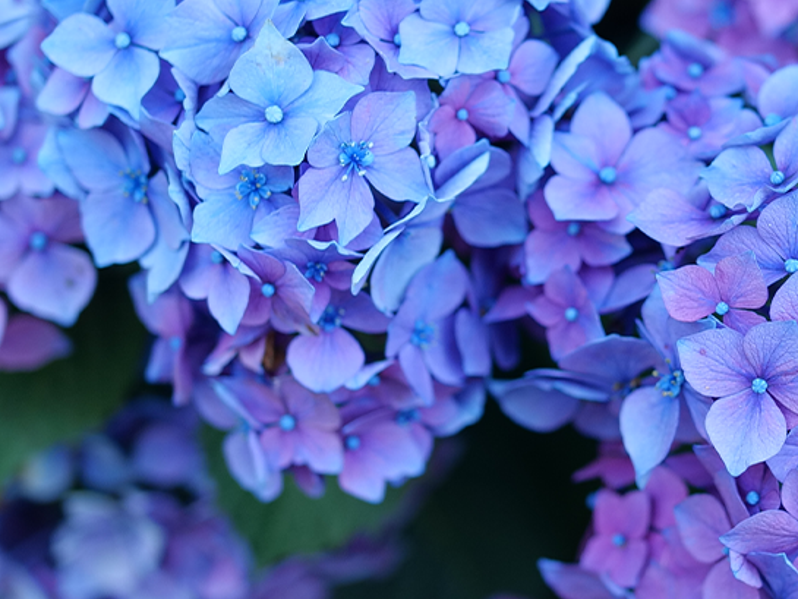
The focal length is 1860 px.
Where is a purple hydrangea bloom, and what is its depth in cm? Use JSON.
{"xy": [754, 387], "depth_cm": 45.9}
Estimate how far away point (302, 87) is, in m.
0.46
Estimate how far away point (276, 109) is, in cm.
46.1
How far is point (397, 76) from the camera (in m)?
0.48
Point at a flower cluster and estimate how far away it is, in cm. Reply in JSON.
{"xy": [319, 139], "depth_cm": 46.3}
